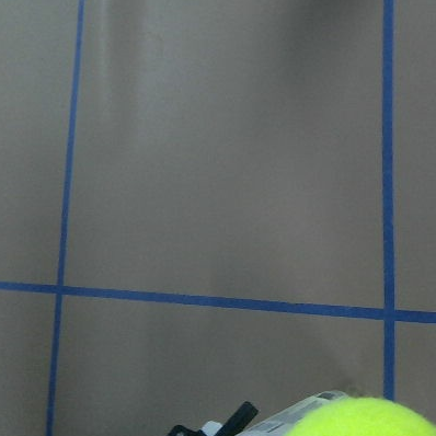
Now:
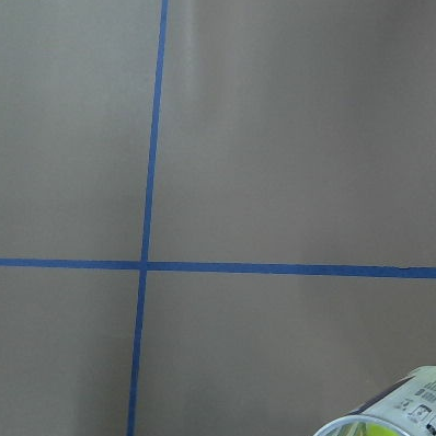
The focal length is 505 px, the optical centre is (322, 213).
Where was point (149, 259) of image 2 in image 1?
[65, 283]
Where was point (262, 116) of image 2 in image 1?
[169, 150]
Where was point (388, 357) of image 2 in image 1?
[277, 387]
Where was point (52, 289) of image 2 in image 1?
out of view
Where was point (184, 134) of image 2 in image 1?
[97, 163]
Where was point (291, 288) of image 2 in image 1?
[194, 318]
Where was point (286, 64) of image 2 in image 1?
[192, 99]
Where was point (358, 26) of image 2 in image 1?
[258, 66]
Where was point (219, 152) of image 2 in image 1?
[130, 183]
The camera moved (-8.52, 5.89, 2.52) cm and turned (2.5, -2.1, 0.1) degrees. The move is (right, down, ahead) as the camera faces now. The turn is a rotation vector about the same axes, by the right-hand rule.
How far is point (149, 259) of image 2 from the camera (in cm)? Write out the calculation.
Match in image 1: (65, 283)
Lens distortion: small
With the camera's turn undone = (65, 283) rotated by (-2.5, 2.1, -0.1) degrees = (86, 305)
Parallax in x = 86 - 149 = -63 px
Pixels from centre = 86 - 322 = -236 px
Depth = (focal length * move right - pixels from centre * move ahead) / parallax = (505 * (-8.52) - (-236) * 2.52) / (-63) = (-4302.6 - (-594.72)) / (-63) = -3707.88 / (-63) = 58.9 cm
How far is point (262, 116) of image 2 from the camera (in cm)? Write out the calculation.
Match in image 1: (169, 150)
Lens distortion: small
With the camera's turn undone = (169, 150) rotated by (-2.5, 2.1, -0.1) degrees = (190, 173)
Parallax in x = 190 - 262 = -72 px
Pixels from centre = 190 - 322 = -132 px
Depth = (focal length * move right - pixels from centre * move ahead) / parallax = (505 * (-8.52) - (-132) * 2.52) / (-72) = (-4302.6 - (-332.64)) / (-72) = -3969.96 / (-72) = 55.1 cm
